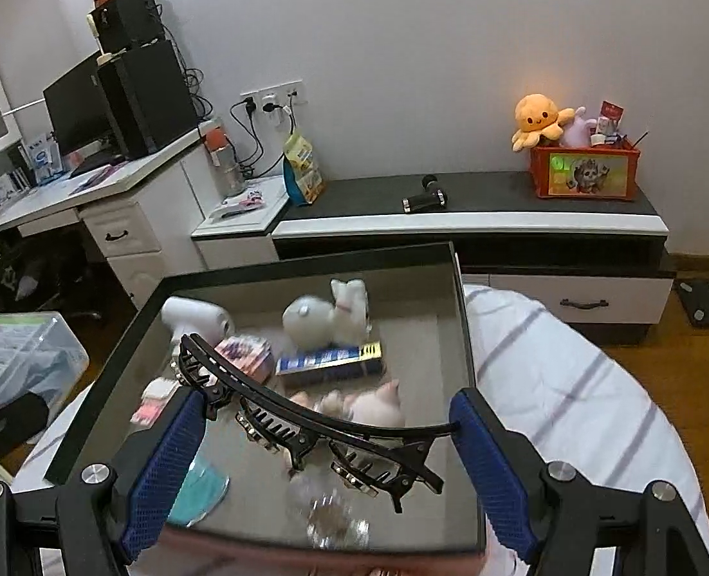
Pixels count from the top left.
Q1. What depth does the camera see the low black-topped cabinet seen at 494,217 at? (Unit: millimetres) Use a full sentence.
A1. The camera is separated from the low black-topped cabinet seen at 494,217 by 1016 mm.

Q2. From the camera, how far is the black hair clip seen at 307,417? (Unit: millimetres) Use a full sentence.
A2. The z-distance from the camera to the black hair clip seen at 307,417 is 107 mm.

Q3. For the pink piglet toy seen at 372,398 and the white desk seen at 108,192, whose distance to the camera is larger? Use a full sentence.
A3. For the pink piglet toy seen at 372,398 versus the white desk seen at 108,192, the deeper object is the white desk.

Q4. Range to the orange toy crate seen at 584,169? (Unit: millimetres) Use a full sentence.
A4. The orange toy crate seen at 584,169 sits 957 mm from the camera.

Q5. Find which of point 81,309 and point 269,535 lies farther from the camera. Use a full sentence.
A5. In terms of distance to the camera, between point 81,309 and point 269,535 the larger belongs to point 81,309.

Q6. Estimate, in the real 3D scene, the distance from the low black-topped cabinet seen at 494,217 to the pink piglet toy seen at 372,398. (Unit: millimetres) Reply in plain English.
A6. Straight-line distance, the low black-topped cabinet seen at 494,217 to the pink piglet toy seen at 372,398: 904 mm.

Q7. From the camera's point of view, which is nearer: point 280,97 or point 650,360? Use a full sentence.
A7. Comparing how far point 280,97 and point 650,360 are from the camera, the nearer is point 650,360.

